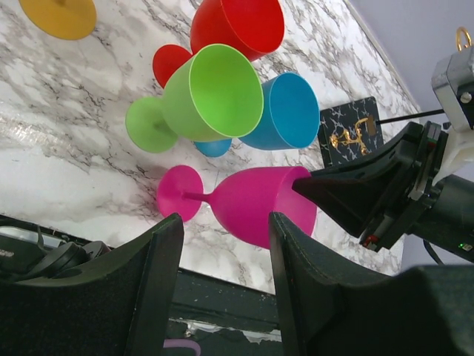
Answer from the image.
tcp to the gold hook at pixel (461,31) along the approach axis, how far
Report lengths in inches. Format: JSON -> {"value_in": 12.3}
tcp to the red cup at pixel (247,25) along the approach axis, how far
Report lengths in inches. Format: JSON -> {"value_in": 10.3}
tcp to the green cup at pixel (211,101) along the approach axis, how far
Report lengths in inches. Format: JSON -> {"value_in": 7.6}
How far sideways must you move the gripper to be aligned with the red cup at pixel (247,25), in inches? Format: JSON Use signs: + is right. -> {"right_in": 0.7}
